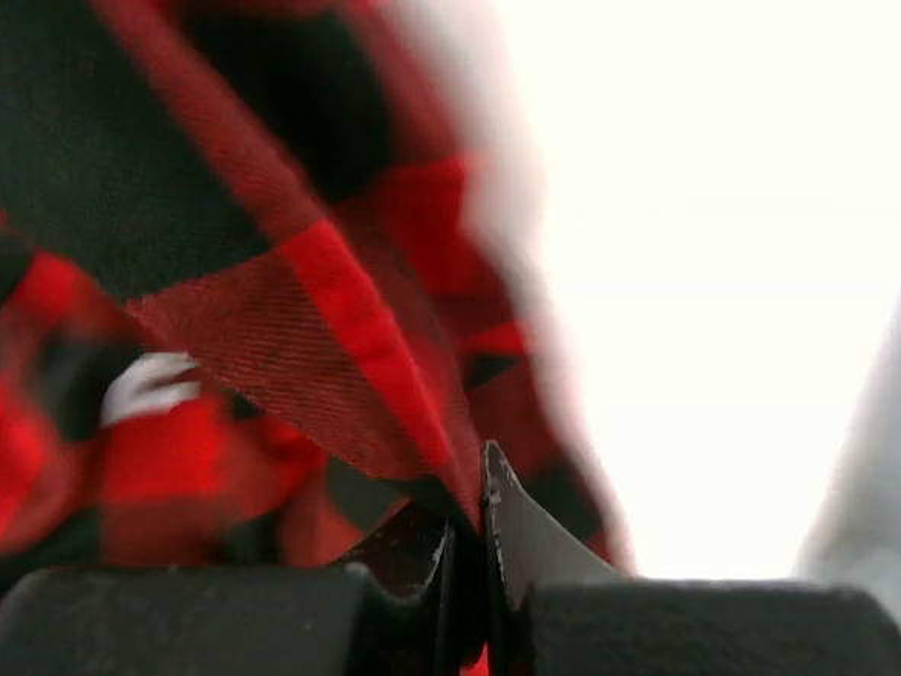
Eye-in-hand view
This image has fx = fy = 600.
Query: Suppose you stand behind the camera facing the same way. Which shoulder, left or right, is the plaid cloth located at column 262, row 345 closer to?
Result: left
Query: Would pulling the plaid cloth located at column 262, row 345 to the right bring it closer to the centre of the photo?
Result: yes
